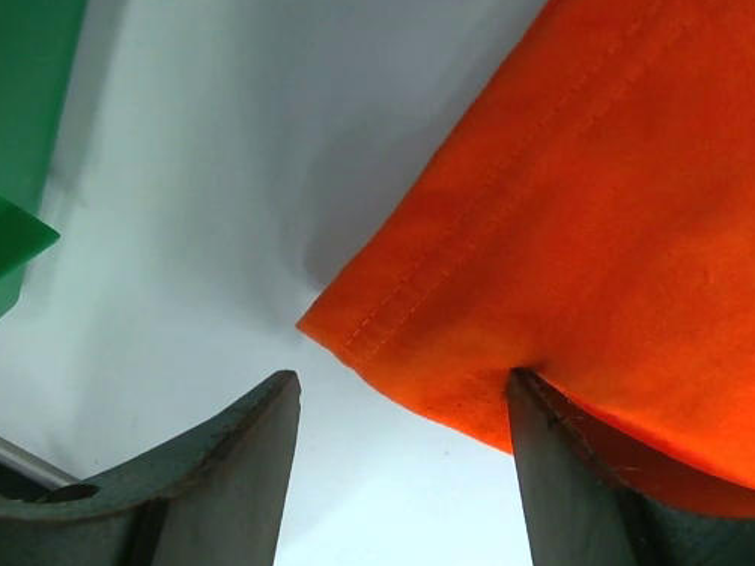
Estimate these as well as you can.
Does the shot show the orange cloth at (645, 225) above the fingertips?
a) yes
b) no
a
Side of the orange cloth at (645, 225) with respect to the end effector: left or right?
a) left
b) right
b
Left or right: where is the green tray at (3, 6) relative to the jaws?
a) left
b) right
a
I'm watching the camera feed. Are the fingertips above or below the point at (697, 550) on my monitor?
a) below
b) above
b
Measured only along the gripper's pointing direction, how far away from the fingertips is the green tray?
0.9 cm
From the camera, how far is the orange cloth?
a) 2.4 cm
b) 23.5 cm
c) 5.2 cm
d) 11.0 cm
d
